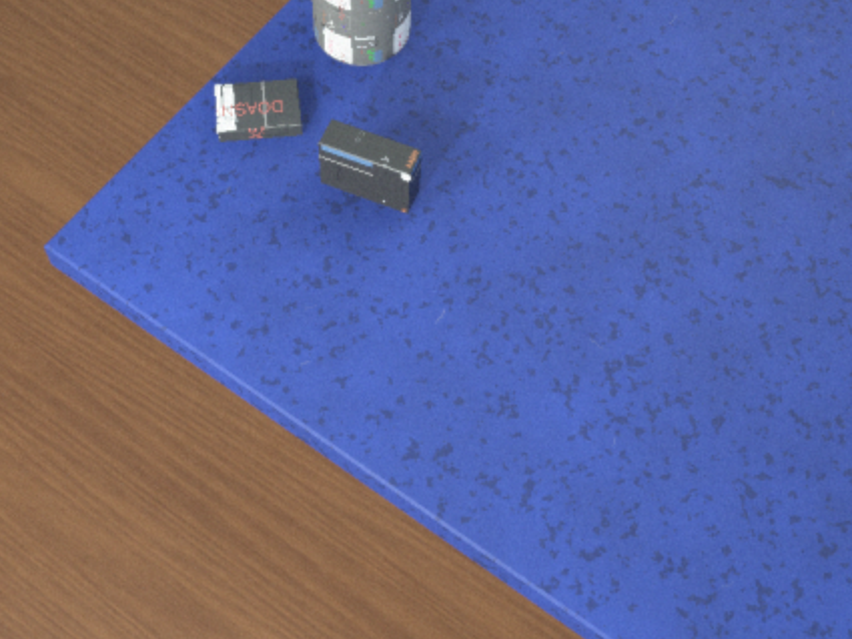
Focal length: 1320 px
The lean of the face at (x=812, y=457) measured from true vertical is 90°.
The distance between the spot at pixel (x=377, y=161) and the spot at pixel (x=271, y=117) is 10.7 cm.
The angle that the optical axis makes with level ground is 64°.
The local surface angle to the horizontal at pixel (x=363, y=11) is 90°.
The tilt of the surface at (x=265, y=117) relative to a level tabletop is 1°.
